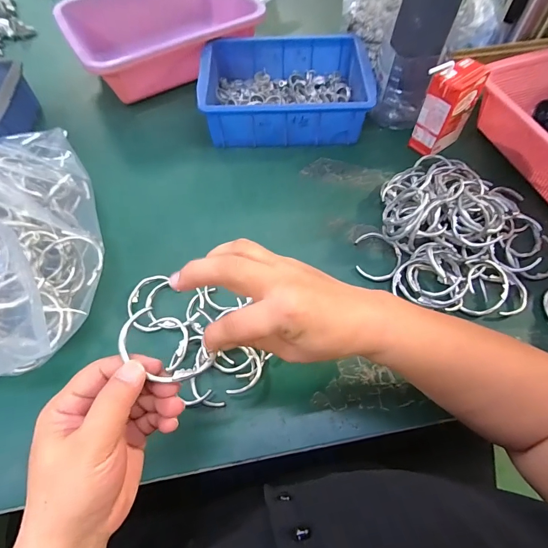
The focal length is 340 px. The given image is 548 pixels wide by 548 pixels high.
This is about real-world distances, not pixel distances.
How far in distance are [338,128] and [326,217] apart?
13.7 cm

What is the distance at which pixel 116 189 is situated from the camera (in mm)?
474

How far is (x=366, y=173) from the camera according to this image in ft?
1.592

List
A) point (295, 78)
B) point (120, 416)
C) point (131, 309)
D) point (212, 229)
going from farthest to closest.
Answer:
point (295, 78), point (212, 229), point (131, 309), point (120, 416)

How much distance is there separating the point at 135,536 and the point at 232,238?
1.146ft

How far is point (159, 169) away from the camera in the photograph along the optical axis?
0.496 meters

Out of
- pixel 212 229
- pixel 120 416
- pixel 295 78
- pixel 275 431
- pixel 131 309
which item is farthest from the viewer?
pixel 295 78

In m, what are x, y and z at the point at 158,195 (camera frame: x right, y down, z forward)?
(-0.161, -0.109, 0.475)

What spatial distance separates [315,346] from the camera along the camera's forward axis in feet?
0.725

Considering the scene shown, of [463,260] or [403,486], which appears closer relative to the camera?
[403,486]

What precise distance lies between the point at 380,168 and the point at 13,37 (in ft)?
2.406

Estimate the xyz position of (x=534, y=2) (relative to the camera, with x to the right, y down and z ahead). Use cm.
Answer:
(38.5, -40.0, 50.4)

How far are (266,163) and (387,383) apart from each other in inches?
13.25

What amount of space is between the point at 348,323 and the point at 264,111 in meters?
0.356

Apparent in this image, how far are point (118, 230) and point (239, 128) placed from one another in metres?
0.217

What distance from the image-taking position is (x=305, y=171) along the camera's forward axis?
1.611 feet

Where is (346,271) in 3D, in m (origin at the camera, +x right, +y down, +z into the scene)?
(0.087, -0.003, 0.412)

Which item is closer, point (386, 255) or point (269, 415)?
point (269, 415)

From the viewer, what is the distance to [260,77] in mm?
561

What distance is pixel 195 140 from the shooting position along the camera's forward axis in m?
0.521

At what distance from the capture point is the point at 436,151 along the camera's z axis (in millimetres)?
500

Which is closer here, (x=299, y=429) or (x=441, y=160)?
(x=299, y=429)

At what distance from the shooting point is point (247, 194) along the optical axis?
475 millimetres
